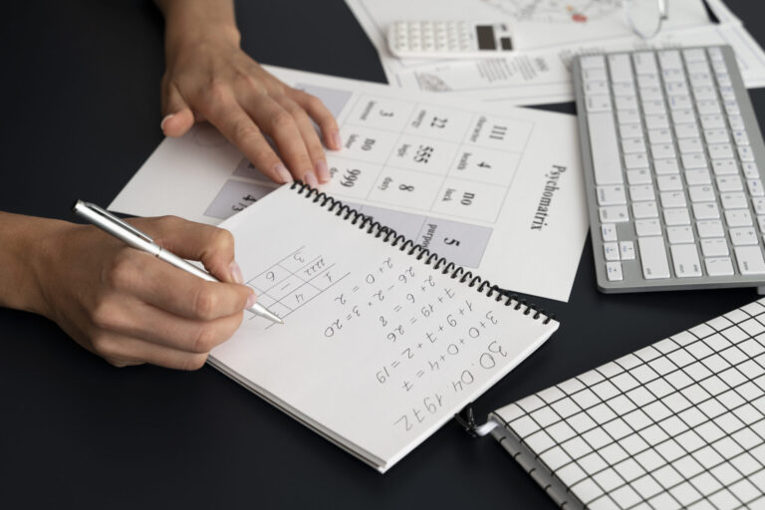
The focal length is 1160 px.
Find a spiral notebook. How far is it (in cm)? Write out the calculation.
Location: (365, 325)
Opposite edges: (236, 259), (493, 382)
Size in the image = √((493 - 236)² + (382 - 259)²) = 285 px
True size ≈ 16.7 cm
Depth = focal length · true size / size in the image = 1160 · 16.7 / 285 = 68.0 cm
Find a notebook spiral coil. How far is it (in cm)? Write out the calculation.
Location: (419, 251)
Opposite edges: (292, 185), (549, 321)
Size in the image = √((549 - 292)² + (321 - 185)²) = 291 px
True size ≈ 18.4 cm
Depth = focal length · true size / size in the image = 1160 · 18.4 / 291 = 73.3 cm
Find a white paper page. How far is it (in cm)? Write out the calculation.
Location: (412, 179)
Opposite edges: (153, 155), (580, 195)
Size in the image = √((580 - 153)² + (195 - 155)²) = 429 px
True size ≈ 29.9 cm
Depth = focal length · true size / size in the image = 1160 · 29.9 / 429 = 80.8 cm
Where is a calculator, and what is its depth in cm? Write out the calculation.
Location: (448, 39)
Opposite edges: (387, 39), (512, 39)
Size in the image = 512 - 387 = 125 px
True size ≈ 10.0 cm
Depth = focal length · true size / size in the image = 1160 · 10.0 / 125 = 92.8 cm
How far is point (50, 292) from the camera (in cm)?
70.0
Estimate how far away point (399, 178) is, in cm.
81.2
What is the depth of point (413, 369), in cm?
66.1
